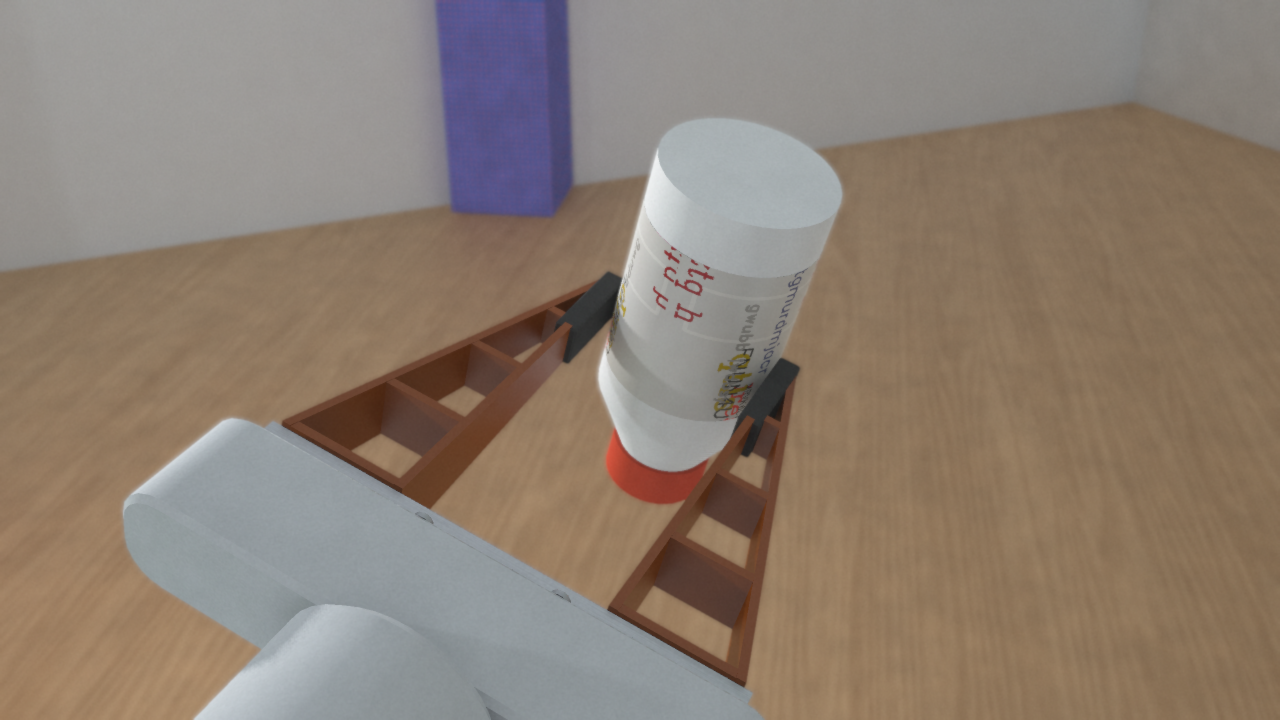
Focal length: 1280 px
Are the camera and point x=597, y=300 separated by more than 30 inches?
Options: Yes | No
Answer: No
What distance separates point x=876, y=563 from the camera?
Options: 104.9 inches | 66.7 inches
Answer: 66.7 inches
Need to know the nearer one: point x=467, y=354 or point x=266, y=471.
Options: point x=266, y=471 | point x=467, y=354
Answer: point x=266, y=471
